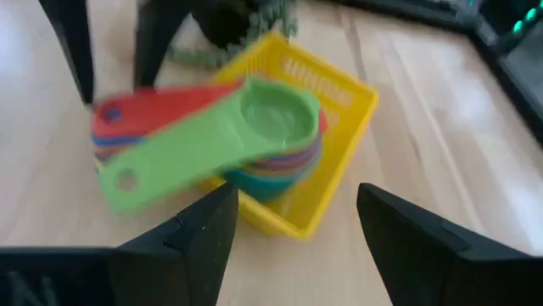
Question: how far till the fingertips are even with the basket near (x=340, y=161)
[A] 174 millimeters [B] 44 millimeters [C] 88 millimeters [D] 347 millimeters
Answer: [C] 88 millimeters

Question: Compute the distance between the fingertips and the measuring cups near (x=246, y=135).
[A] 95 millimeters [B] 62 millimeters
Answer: [B] 62 millimeters

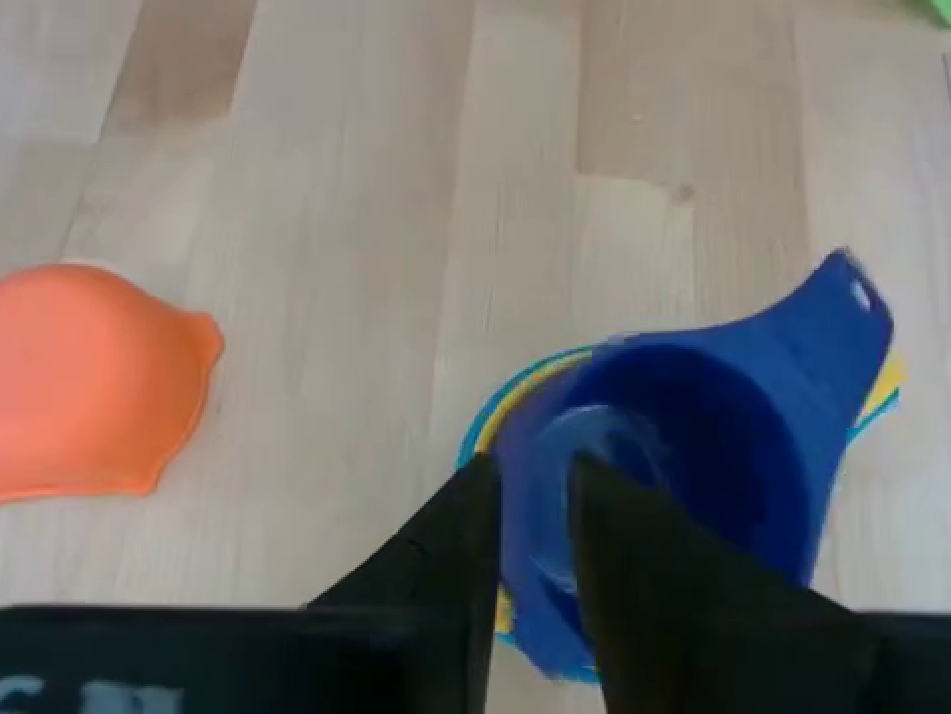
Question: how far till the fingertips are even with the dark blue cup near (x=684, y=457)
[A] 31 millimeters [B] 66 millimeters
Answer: [B] 66 millimeters

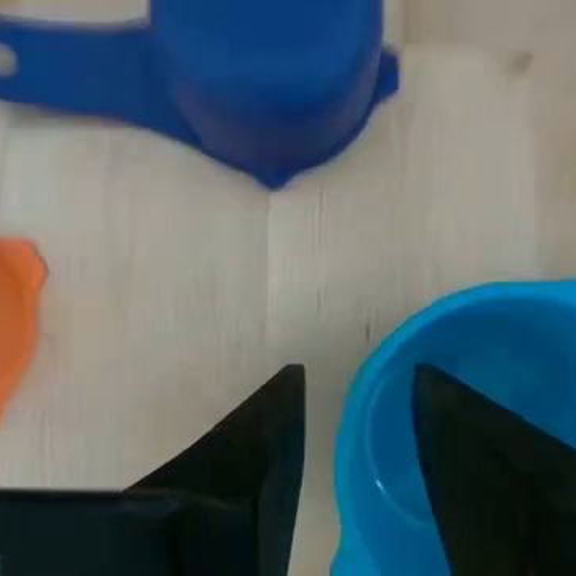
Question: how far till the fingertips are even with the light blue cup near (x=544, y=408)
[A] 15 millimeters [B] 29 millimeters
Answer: [B] 29 millimeters

